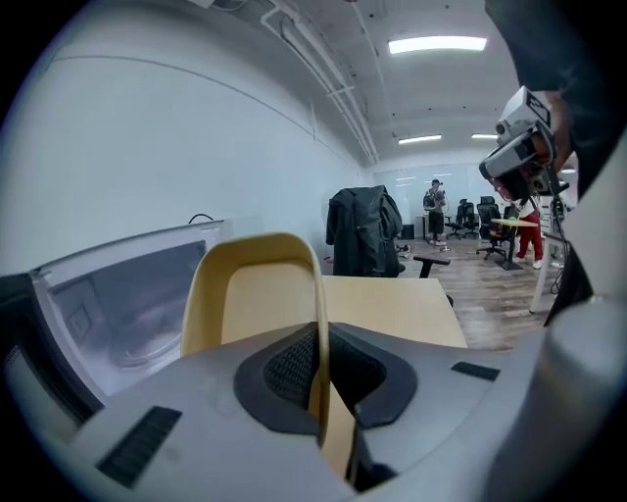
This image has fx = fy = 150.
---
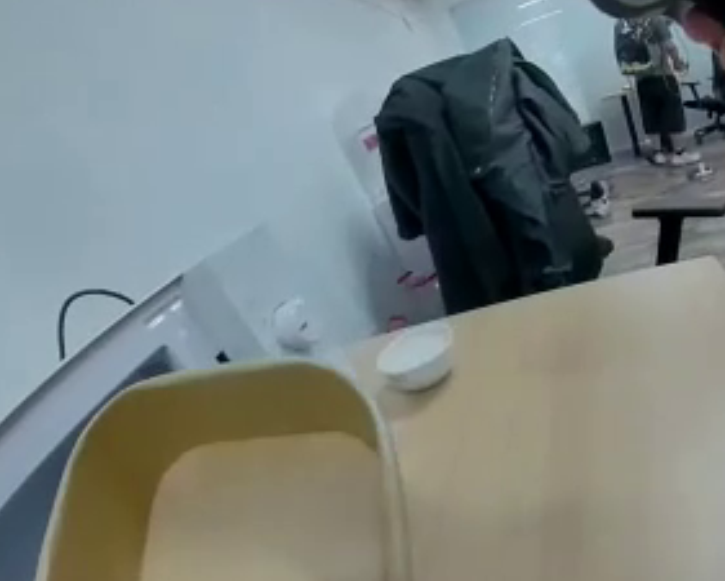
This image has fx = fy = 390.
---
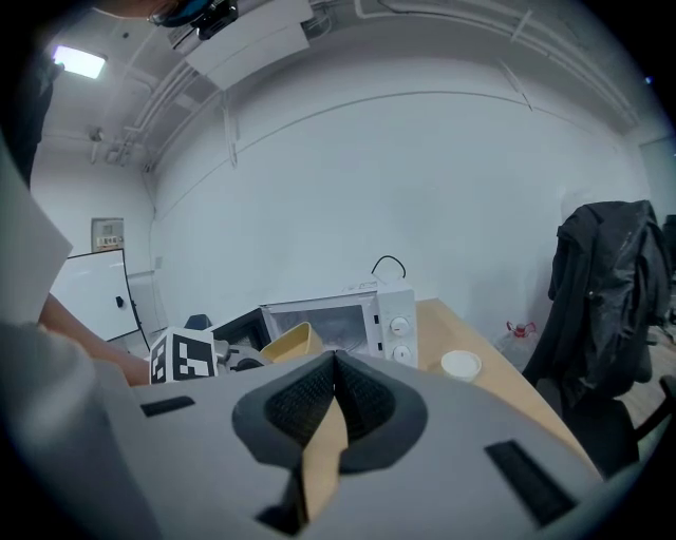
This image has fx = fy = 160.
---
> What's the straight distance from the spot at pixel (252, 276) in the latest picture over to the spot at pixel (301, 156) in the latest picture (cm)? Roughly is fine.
87
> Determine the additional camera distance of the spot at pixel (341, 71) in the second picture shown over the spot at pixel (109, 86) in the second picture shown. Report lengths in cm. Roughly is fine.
114
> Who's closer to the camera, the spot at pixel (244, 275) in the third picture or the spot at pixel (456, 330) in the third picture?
spot at pixel (456, 330) in the third picture
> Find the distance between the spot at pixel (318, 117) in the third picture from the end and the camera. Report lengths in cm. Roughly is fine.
180
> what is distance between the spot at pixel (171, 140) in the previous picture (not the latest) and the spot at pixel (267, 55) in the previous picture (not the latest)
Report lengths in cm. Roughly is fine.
74
